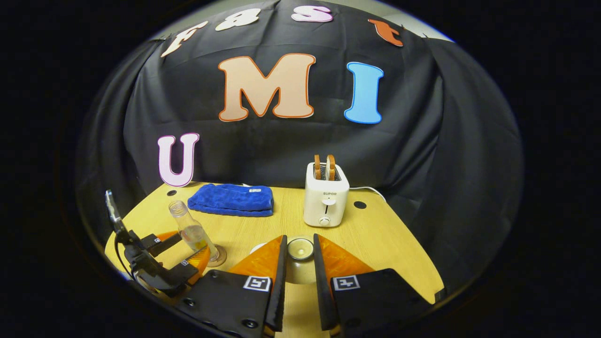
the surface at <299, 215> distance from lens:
51.2 cm
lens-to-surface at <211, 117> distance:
54.5 cm
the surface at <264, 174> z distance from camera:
68.3 cm
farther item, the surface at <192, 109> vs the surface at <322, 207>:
The surface at <192, 109>
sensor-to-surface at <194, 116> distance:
53.5 cm
